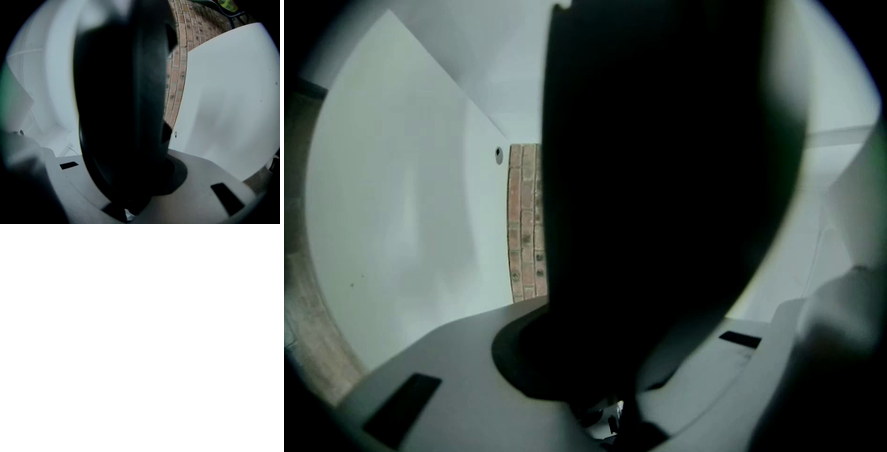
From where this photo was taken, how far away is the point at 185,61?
46.4 cm
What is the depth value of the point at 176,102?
67.1 cm
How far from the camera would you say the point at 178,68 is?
52.1 cm
